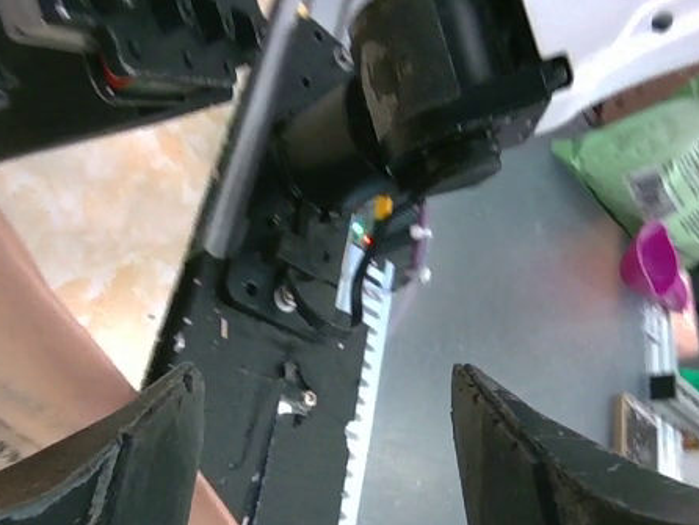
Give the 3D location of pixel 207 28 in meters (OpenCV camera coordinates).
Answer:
(-0.031, -0.050, 0.134)

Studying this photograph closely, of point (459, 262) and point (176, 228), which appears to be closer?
point (176, 228)

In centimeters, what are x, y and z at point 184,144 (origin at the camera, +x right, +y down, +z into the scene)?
(-8.4, -5.9, 31.0)

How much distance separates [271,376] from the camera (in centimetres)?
30.6

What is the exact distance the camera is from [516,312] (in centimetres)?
48.6

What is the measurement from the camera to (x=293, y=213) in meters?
0.34

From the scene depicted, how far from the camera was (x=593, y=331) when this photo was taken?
571mm

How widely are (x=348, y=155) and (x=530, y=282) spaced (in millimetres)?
267

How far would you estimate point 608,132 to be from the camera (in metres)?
0.59

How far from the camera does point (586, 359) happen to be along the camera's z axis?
551mm

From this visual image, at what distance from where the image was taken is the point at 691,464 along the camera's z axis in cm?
65.2

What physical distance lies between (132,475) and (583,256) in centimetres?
56.4

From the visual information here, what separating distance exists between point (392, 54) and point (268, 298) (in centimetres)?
13.1

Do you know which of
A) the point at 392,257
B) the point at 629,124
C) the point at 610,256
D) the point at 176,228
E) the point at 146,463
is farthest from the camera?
the point at 610,256

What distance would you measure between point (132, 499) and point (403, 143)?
0.19 metres

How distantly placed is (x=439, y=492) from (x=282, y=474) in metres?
0.12

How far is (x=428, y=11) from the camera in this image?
0.25 metres

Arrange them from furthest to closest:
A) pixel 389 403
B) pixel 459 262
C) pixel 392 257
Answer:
pixel 459 262
pixel 392 257
pixel 389 403

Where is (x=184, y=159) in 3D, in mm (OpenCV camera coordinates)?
(-83, -52, 308)

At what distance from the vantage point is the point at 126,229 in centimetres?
27.5

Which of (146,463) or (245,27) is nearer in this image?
(146,463)

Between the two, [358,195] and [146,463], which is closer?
[146,463]

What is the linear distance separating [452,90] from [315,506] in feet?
0.68
